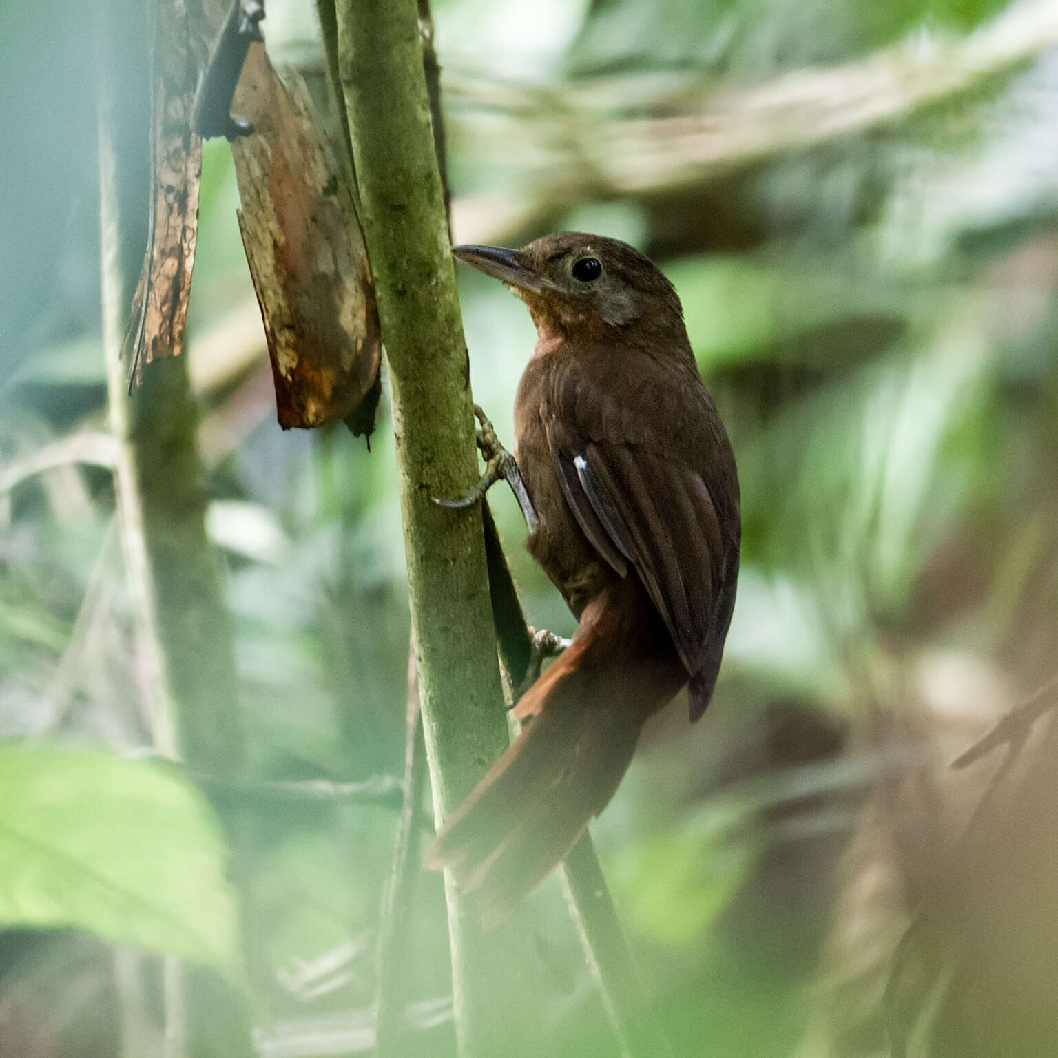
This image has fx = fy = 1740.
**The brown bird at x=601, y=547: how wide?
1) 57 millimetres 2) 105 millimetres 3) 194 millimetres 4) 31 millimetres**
1) 57 millimetres

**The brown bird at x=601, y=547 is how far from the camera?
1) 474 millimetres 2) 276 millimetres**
1) 474 millimetres

